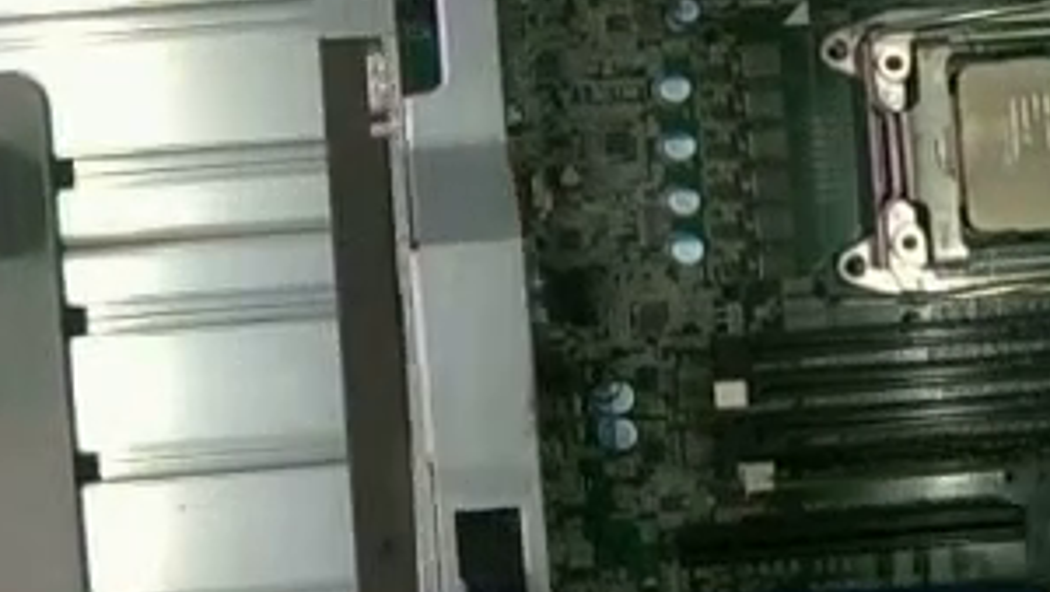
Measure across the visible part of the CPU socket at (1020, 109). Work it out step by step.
Physical size ≈ 7.3 cm
Endpoints: (1014, 5), (1032, 285)
Apparent size = √((1032 - 1014)² + (285 - 5)²) = 281 px
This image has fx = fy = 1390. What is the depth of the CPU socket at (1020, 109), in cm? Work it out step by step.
Depth = focal length · physical size / apparent size = 1390 · 7.3 / 281 = 36.1 cm
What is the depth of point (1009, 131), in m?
0.35
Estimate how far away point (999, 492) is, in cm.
35.7
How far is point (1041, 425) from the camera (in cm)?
35.7
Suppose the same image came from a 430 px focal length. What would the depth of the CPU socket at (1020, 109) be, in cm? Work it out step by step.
Depth = focal length · physical size / apparent size = 430 · 7.3 / 281 = 11.2 cm
